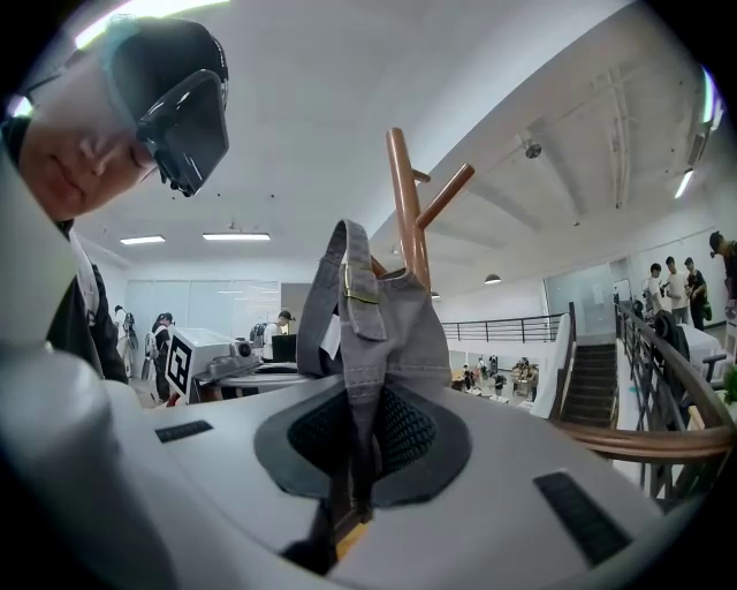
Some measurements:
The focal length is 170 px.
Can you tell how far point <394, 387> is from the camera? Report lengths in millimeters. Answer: 87 millimeters
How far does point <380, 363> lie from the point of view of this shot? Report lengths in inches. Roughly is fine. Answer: 4 inches
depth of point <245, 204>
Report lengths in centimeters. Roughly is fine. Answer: 268 centimeters
